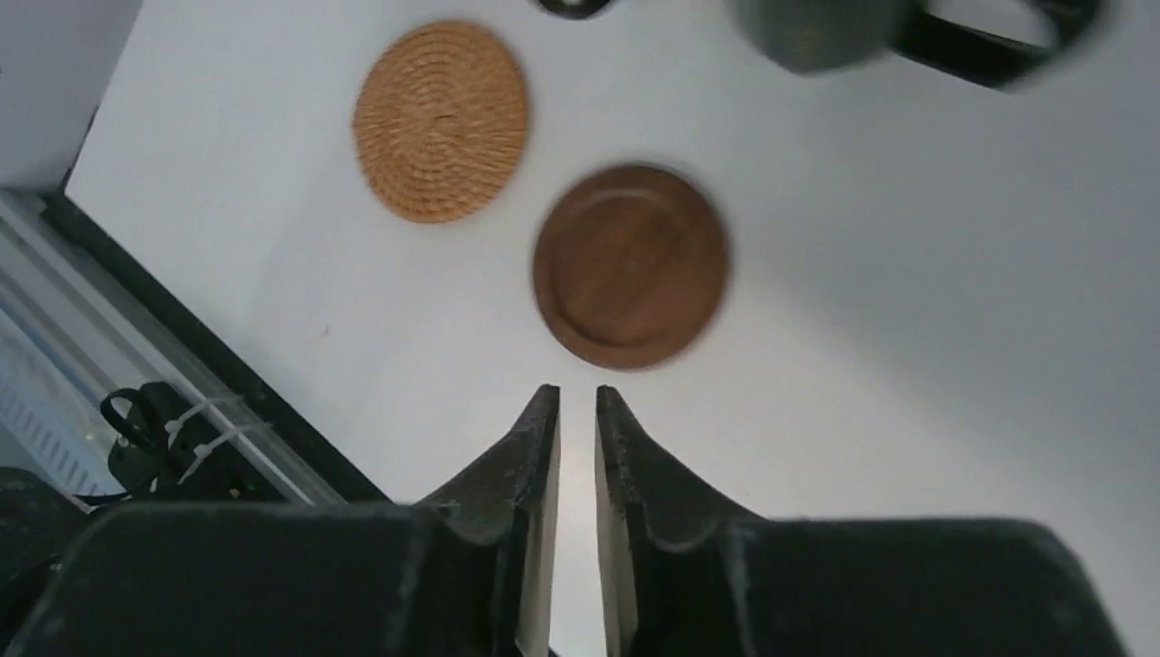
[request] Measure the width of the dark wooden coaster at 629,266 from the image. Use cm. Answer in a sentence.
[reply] A grasp on the dark wooden coaster at 629,266 requires a jaw opening of about 8.9 cm.
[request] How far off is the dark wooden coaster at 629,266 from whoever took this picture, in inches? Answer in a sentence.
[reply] The z-distance from the camera to the dark wooden coaster at 629,266 is 10.2 in.
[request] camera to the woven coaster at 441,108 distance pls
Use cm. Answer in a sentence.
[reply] The woven coaster at 441,108 lies at roughly 28.9 cm from the camera.
